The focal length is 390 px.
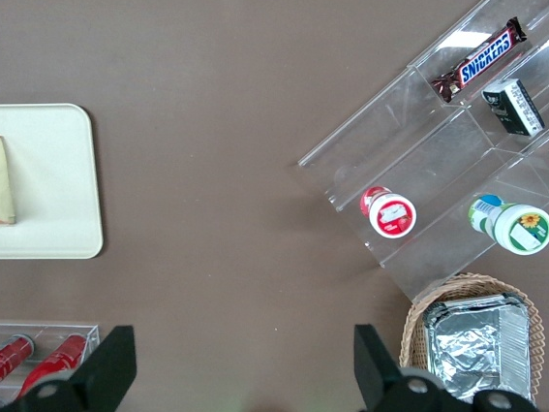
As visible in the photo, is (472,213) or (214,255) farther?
(214,255)

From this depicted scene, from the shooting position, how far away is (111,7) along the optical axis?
1.861 feet

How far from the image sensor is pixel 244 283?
66.5 centimetres

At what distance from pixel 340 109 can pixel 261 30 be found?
166 millimetres

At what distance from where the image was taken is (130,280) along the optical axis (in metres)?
0.669

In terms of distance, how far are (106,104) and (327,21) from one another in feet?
1.190

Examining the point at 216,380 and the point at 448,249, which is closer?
the point at 448,249

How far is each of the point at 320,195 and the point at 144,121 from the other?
0.303m

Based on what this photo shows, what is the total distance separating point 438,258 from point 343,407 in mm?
343

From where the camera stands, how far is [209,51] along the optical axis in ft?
1.896

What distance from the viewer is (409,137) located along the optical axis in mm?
598

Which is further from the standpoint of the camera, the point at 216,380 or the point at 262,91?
the point at 216,380

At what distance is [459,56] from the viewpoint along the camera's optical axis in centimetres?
56.5

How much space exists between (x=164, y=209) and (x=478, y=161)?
512 millimetres

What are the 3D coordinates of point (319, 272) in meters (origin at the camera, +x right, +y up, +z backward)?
(0.076, -0.113, -0.657)

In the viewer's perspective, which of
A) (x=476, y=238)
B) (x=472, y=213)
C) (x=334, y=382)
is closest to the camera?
(x=472, y=213)

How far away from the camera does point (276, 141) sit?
0.607m

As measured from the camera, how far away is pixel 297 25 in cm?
56.6

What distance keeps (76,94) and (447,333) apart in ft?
2.214

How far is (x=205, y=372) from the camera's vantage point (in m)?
0.708

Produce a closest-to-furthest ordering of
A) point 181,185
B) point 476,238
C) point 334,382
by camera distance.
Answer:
point 476,238 < point 181,185 < point 334,382

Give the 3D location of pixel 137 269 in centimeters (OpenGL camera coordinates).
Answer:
(-23.5, -10.8, -66.3)

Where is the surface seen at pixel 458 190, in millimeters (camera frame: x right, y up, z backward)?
(293, 25, -618)
